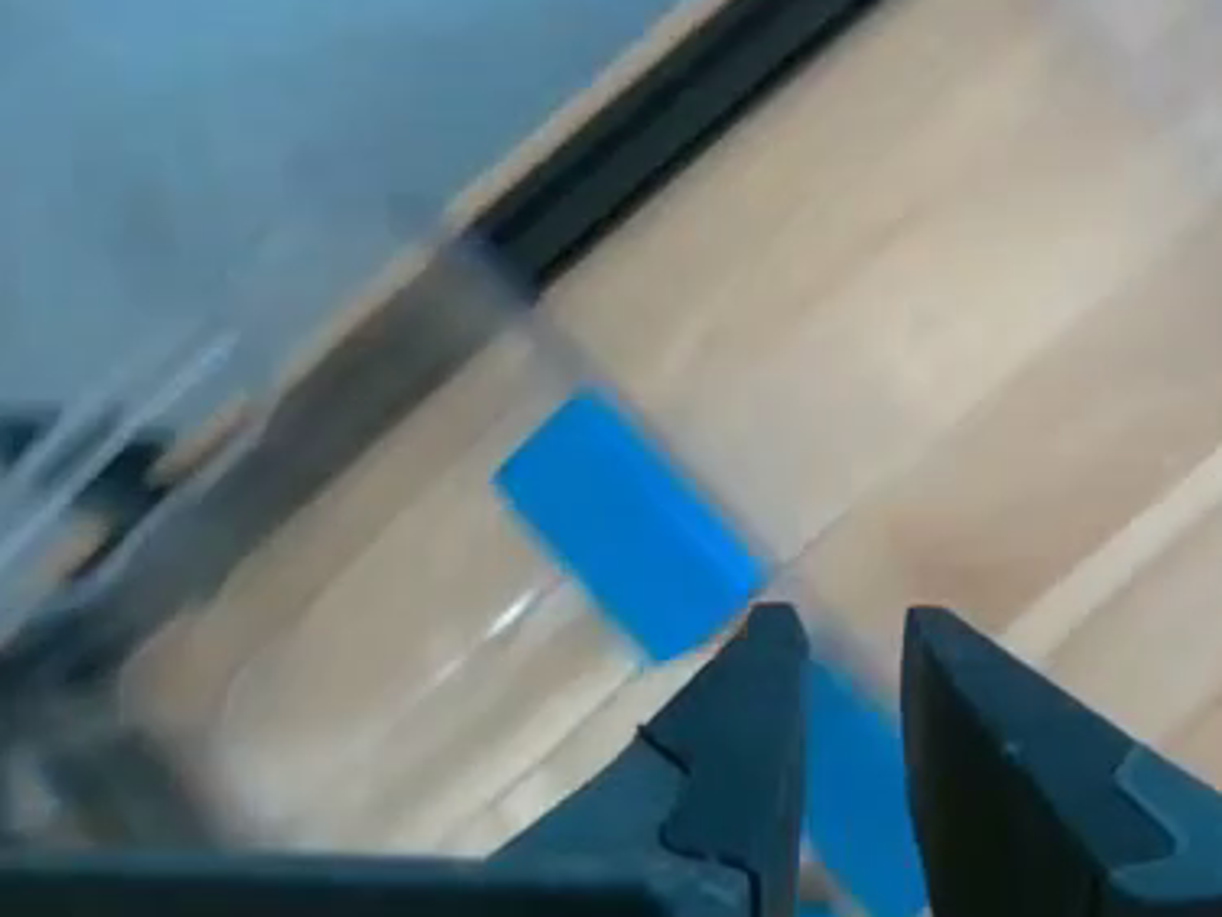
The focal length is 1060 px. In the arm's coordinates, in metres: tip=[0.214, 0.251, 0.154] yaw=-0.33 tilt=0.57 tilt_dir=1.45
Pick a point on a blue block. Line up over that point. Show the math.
Blue block: pixel (671, 577)
Going straight down, the gripper lands at: (885, 683)
Error right in the picture: about -0.050 m
Error up in the picture: about 0.025 m
Picture right, in the arm's axes = (cos(yaw), sin(yaw)) = (cos(-0.33), sin(-0.33)) = (0.946, -0.324)
Picture up, in the arm's axes = (-sin(yaw), cos(yaw)) = (0.324, 0.946)
Move = error right * picture right + error up * picture up = -0.050 * (0.946, -0.324) + 0.025 * (0.324, 0.946) = (-0.039, 0.040) m
New position = tip + move = (0.214, 0.251) + (-0.039, 0.040) = (0.175, 0.291) m
Length of the move = sqrt((-0.039)^2 + 0.040^2) = 0.056 m
Lined up before the move (within 0.02 m)? 0.056 >= 0.02, so no
